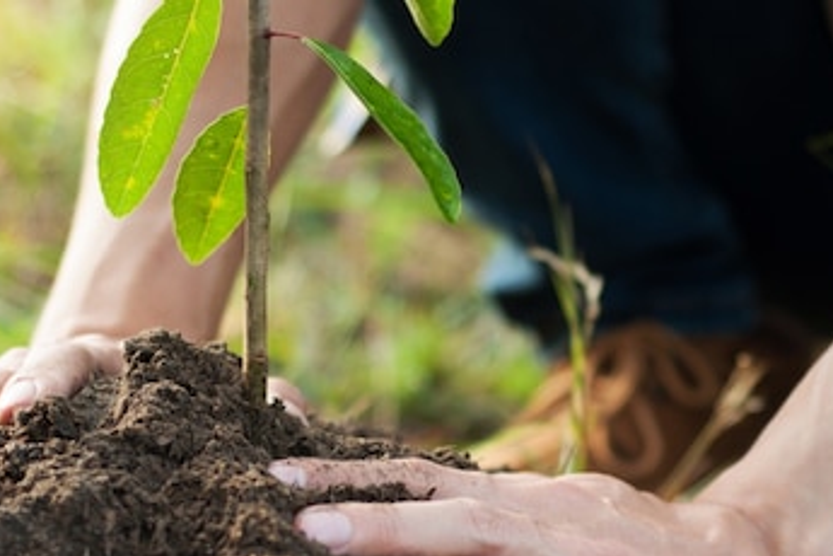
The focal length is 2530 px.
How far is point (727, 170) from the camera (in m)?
0.974
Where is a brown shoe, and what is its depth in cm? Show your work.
Position in the image: (655, 407)
Opposite edges: (472, 455), (810, 363)
Span in pixels = sqrt((810 - 472)^2 + (455 - 363)^2) = 350 px
Real span ≈ 13.0 cm
Distance = focal length * real span / span in pixels = 2530 * 13.0 / 350 = 94.0 cm
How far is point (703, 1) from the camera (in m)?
0.912
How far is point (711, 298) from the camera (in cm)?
95.6
